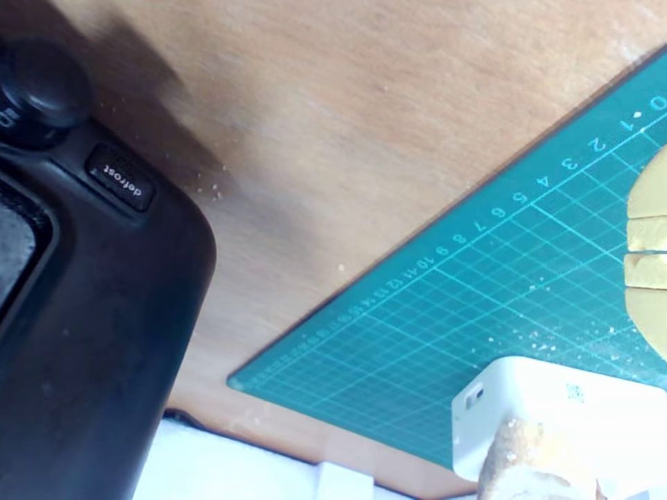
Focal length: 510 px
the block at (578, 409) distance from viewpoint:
0.370 metres
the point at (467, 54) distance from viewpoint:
0.217 metres
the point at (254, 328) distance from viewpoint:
0.417 metres
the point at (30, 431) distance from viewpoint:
0.171 metres
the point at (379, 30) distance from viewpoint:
0.214 metres
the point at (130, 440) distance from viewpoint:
0.204 metres
